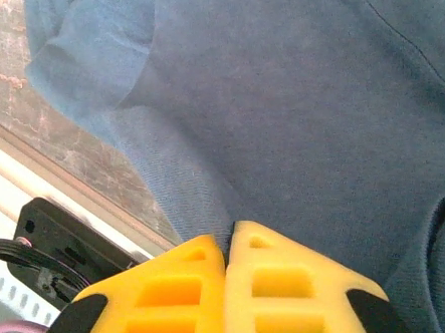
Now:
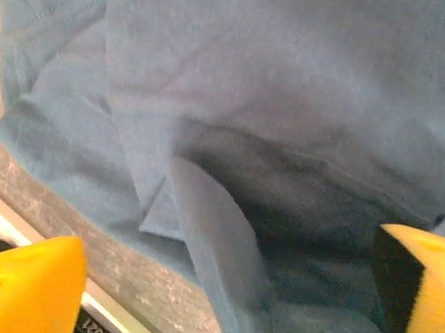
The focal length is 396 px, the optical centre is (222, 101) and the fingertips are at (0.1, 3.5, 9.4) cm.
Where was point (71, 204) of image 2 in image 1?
[105, 141]
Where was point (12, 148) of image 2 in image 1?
[46, 91]
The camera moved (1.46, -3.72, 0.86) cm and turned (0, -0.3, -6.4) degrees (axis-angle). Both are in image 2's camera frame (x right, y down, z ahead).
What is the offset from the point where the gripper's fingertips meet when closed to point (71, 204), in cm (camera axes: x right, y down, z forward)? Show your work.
Same point in image 1: (105, 141)
Lens distortion: small
Corrected for the turn = (105, 141) rotated by (0, 0.3, 6.4) degrees = (104, 128)
Shift in y = 128 - 204 = -76 px
Pixels from centre = 128 - 101 = 27 px
Depth = (focal length * move down - pixels from centre * move ahead) / shift = (396 * (-3.72) - 27 * 0.86) / (-76) = (-1473.12 - 23.22) / (-76) = -1496.34 / (-76) = 19.7 cm
Right of the camera = (x - centre x) * depth / focal length = (71 - 222) * 19.7 / 396 = -7.5 cm
Down from the camera = (y - centre y) * depth / focal length = (204 - 101) * 19.7 / 396 = 5.1 cm
Offset = (right, down, depth) - fingertips = (-7.5, 5.1, 19.7) - (0.1, 3.5, 9.4) = (-7.6, 1.6, 10.3) cm
Is that point where the fingertips would close? no
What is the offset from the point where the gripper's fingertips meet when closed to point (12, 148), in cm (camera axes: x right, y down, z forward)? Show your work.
Same point in image 1: (46, 91)
Lens distortion: small
Corrected for the turn = (46, 91) rotated by (0, 0.3, 6.4) degrees = (51, 72)
Shift in y = 72 - 148 = -76 px
Pixels from centre = 72 - 101 = -29 px
Depth = (focal length * move down - pixels from centre * move ahead) / shift = (396 * (-3.72) - (-29) * 0.86) / (-76) = (-1473.12 - (-24.94)) / (-76) = -1448.18 / (-76) = 19.1 cm
Right of the camera = (x - centre x) * depth / focal length = (12 - 222) * 19.1 / 396 = -10.1 cm
Down from the camera = (y - centre y) * depth / focal length = (148 - 101) * 19.1 / 396 = 2.3 cm
Offset = (right, down, depth) - fingertips = (-10.1, 2.3, 19.1) - (0.1, 3.5, 9.4) = (-10.2, -1.2, 9.7) cm
Is that point where the fingertips would close? no
